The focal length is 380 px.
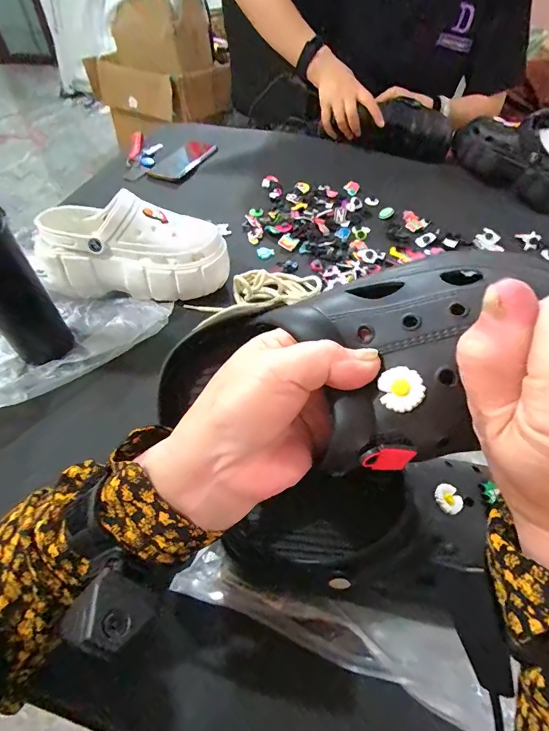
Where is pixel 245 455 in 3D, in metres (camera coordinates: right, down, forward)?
(-0.013, 0.041, 0.171)

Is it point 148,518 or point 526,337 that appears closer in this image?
point 526,337

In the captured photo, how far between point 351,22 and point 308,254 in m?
0.605

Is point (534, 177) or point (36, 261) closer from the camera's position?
point (36, 261)

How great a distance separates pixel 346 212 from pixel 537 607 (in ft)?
2.084

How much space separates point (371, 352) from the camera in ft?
0.600

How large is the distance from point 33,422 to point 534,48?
2.474m

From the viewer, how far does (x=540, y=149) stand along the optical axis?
25.49 inches

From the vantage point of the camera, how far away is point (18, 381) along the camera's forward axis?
41.9 centimetres

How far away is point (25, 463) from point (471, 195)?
84.7 cm

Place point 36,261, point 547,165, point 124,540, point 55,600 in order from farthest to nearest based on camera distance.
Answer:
1. point 547,165
2. point 36,261
3. point 55,600
4. point 124,540

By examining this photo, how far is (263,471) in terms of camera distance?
0.177 m

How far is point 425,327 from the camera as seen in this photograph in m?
0.182

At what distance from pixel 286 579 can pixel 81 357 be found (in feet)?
1.116

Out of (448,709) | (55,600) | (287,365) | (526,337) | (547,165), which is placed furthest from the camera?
(547,165)

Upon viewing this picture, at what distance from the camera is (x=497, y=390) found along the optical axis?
13.7cm

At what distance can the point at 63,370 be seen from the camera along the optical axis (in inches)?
17.51

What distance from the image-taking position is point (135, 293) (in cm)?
52.5

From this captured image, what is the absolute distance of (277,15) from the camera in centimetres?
77.7

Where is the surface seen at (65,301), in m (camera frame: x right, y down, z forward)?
(-0.287, -0.088, 0.521)

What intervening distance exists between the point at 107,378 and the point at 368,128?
0.651 metres

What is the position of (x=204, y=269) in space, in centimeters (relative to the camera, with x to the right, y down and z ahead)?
(-9.2, -12.7, 49.9)

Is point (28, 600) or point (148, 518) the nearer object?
point (148, 518)
